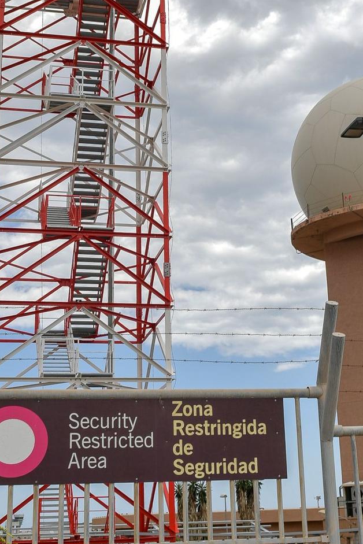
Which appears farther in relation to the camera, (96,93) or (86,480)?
(96,93)

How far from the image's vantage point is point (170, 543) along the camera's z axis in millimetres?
5940

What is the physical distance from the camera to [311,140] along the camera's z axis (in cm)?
3596

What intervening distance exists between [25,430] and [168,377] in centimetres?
1430

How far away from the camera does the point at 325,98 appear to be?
121ft

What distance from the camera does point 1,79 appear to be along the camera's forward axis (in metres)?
22.3

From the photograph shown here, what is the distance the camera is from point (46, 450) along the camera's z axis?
6358mm

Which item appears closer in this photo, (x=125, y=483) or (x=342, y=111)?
(x=125, y=483)

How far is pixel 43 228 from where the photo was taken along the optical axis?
22.6m

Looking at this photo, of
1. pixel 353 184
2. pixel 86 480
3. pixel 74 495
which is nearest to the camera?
pixel 86 480

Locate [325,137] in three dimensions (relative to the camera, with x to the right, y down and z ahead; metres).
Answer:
(5.53, -5.18, 35.26)

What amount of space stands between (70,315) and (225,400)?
1610cm

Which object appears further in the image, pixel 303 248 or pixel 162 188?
pixel 303 248

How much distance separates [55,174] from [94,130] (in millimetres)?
1958

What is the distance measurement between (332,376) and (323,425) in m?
0.36

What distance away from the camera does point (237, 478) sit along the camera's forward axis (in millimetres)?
6548

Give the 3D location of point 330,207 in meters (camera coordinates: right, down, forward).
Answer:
(5.63, -2.44, 34.70)

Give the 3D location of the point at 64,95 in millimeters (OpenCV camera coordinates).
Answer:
(-2795, -4207, 21902)

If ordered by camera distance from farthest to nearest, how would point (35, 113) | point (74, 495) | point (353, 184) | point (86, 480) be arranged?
point (353, 184), point (35, 113), point (74, 495), point (86, 480)

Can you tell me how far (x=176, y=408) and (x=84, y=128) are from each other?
18.1m

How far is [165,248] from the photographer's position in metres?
22.3

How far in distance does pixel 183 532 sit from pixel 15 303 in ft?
52.3

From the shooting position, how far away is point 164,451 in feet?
21.3
